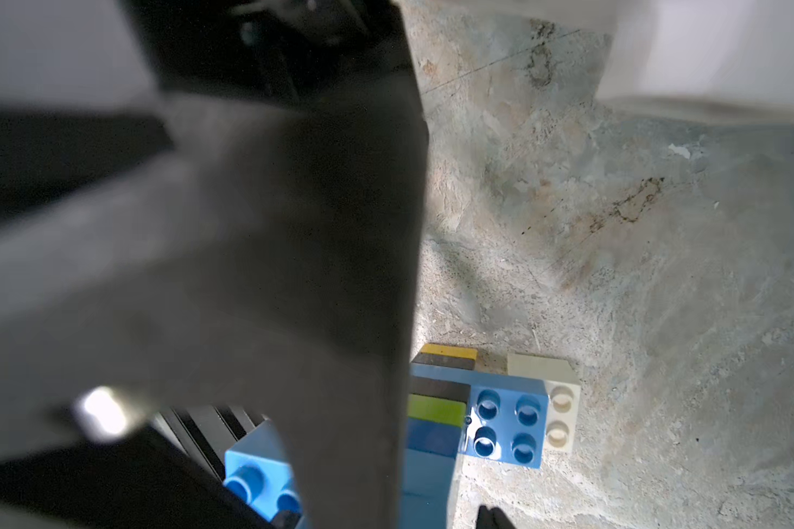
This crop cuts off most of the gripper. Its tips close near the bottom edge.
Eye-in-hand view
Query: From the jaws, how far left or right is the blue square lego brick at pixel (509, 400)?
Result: right: 54 mm
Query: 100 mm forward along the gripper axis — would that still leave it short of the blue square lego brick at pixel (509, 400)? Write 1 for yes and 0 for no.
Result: 0
